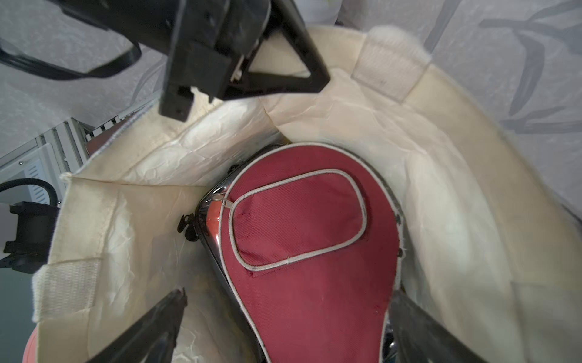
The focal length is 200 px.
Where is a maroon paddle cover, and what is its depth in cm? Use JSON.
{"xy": [309, 235], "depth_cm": 21.8}
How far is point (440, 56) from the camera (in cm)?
44.1
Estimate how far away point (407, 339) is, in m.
0.081
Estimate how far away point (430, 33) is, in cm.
43.3
